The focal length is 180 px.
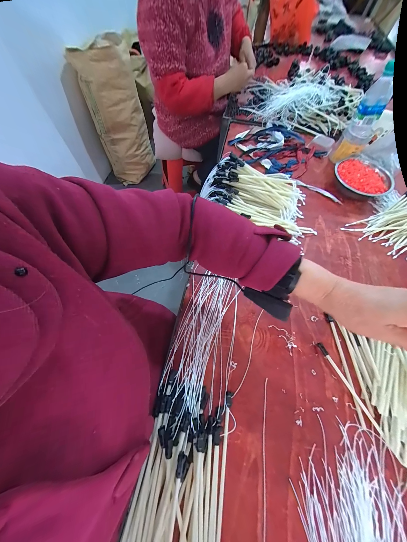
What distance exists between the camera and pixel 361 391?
0.338 metres

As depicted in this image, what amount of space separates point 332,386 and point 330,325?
4.57 inches

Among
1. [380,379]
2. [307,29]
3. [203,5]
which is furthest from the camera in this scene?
[307,29]

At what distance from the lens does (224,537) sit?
25.6 centimetres

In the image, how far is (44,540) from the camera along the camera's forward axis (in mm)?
115

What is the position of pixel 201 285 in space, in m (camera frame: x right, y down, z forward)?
(-0.005, 0.035, 0.414)

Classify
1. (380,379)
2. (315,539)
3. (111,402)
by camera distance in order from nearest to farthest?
(111,402) → (315,539) → (380,379)

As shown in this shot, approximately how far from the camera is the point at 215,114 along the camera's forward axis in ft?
2.636

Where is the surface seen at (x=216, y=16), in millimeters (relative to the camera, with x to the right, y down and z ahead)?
(46, -906, 639)

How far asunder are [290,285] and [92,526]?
0.284 meters

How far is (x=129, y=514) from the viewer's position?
0.254m

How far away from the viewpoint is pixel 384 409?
1.004 feet

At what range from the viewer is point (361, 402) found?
1.084 feet

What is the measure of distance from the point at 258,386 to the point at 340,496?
17.7 centimetres

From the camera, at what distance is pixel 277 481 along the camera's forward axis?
28.0cm

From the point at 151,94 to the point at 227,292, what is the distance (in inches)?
68.07

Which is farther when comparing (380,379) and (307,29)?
(307,29)

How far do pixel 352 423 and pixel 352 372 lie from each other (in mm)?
84

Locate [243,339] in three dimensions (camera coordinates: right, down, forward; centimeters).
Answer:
(8.1, 14.1, 36.9)

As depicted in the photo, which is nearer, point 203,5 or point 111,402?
point 111,402

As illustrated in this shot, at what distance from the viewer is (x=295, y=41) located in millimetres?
1120

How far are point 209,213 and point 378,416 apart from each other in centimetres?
44.9
